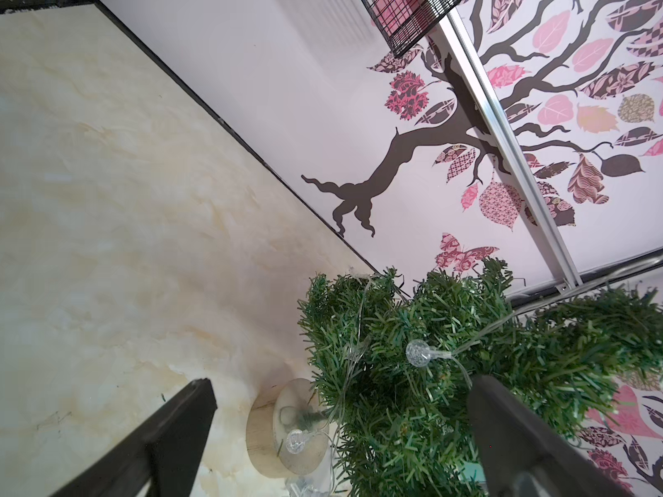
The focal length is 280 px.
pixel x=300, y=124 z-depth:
23 inches
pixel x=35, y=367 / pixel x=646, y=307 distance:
17 inches
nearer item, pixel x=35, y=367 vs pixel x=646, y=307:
Pixel x=646, y=307
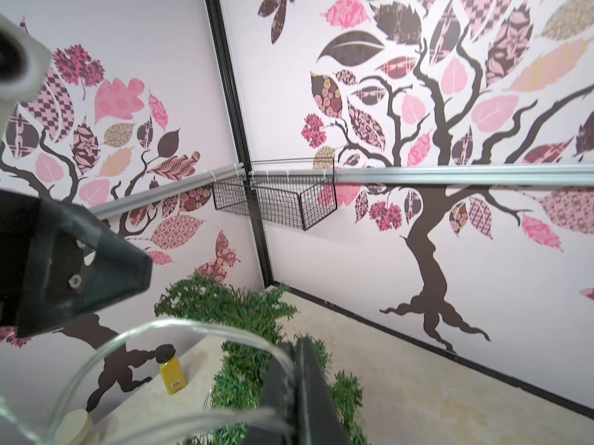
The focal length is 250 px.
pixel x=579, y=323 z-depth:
19 inches
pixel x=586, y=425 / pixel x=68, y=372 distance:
42 inches
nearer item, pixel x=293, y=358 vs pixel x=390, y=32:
Pixel x=293, y=358
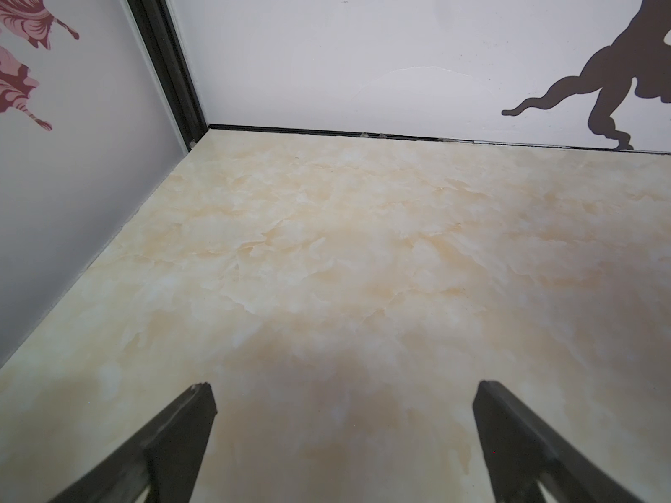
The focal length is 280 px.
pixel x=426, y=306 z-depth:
9 inches
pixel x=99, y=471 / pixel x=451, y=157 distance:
15 inches
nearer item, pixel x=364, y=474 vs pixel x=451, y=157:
Pixel x=364, y=474
